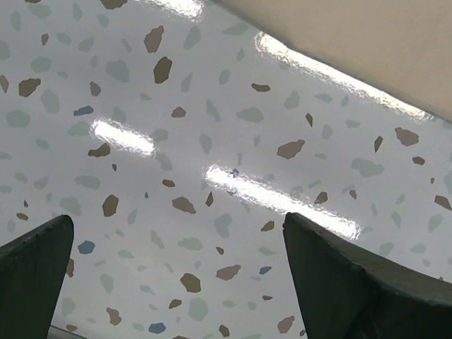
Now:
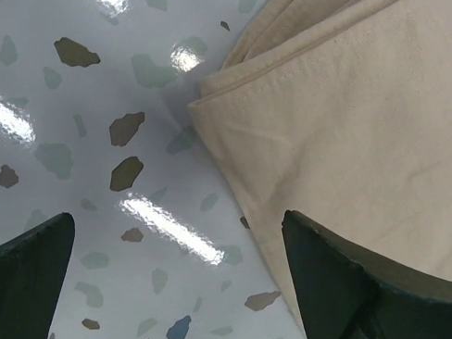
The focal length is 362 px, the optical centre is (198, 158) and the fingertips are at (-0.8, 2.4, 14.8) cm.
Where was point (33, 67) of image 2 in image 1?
[92, 17]
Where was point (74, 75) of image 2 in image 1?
[115, 13]
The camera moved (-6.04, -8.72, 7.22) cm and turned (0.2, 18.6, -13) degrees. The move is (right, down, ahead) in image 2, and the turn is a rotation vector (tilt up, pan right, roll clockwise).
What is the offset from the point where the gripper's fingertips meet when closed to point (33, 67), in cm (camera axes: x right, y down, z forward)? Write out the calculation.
In image 1: (92, 17)
Lens distortion: small
Corrected for the turn = (92, 17) rotated by (-0.2, -18.6, 13) degrees = (-10, -40)
Disparity in y = -40 - 67 = -107 px
Pixels from centre = -40 - 158 = -198 px
Depth = (focal length × move down - pixels from centre × move ahead) / disparity = (362 × (-8.72) - (-198) × 7.22) / (-107) = (-3156.64 - (-1429.56)) / (-107) = -1727.08 / (-107) = 16.1 cm
Right of the camera = (x - centre x) × depth / focal length = (33 - 198) × 16.1 / 362 = -7.3 cm
Down from the camera = (y - centre y) × depth / focal length = (67 - 158) × 16.1 / 362 = -4.0 cm
From the fingertips = (right, down, depth) - fingertips = (-7.3, -4.0, 16.1) - (-0.8, 2.4, 14.8) = (-6.5, -6.4, 1.3) cm
Would the fingertips close on that exact spot? no
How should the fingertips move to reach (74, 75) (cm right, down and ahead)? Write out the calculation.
In image 1: (115, 13)
Lens distortion: small
Corrected for the turn = (115, 13) rotated by (-0.2, -18.6, 13) degrees = (19, -35)
Disparity in y = -35 - 75 = -110 px
Pixels from centre = -35 - 158 = -193 px
Depth = (focal length × move down - pixels from centre × move ahead) / disparity = (362 × (-8.72) - (-193) × 7.22) / (-110) = (-3156.64 - (-1393.46)) / (-110) = -1763.18 / (-110) = 16.0 cm
Right of the camera = (x - centre x) × depth / focal length = (74 - 198) × 16.0 / 362 = -5.5 cm
Down from the camera = (y - centre y) × depth / focal length = (75 - 158) × 16.0 / 362 = -3.7 cm
From the fingertips = (right, down, depth) - fingertips = (-5.5, -3.7, 16.0) - (-0.8, 2.4, 14.8) = (-4.7, -6.1, 1.2) cm
Would the fingertips close on that exact spot? no
